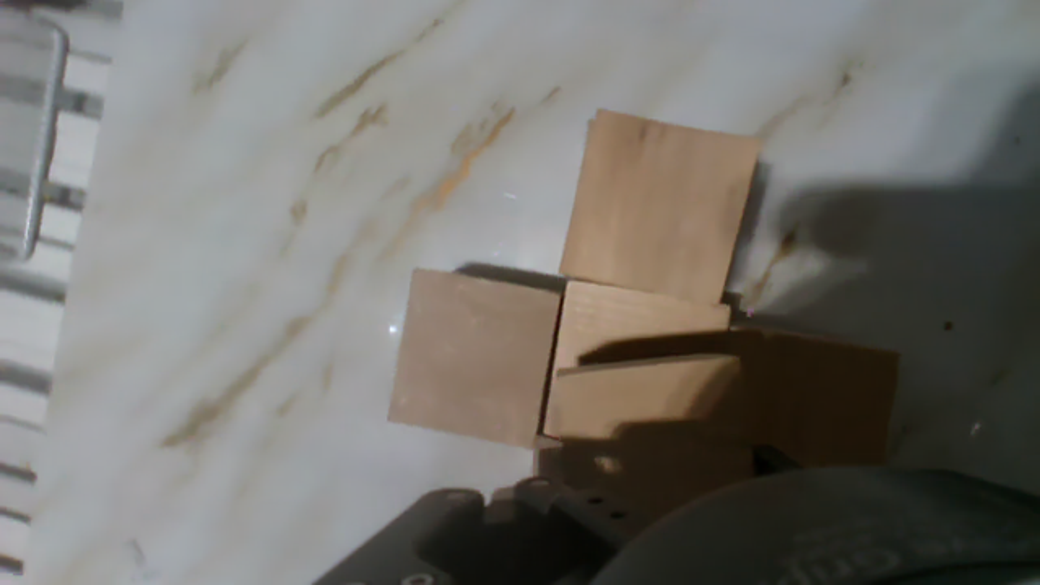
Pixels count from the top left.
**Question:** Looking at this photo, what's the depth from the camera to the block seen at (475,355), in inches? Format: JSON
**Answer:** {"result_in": 10.8}

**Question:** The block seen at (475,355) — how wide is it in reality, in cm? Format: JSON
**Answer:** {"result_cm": 5.5}

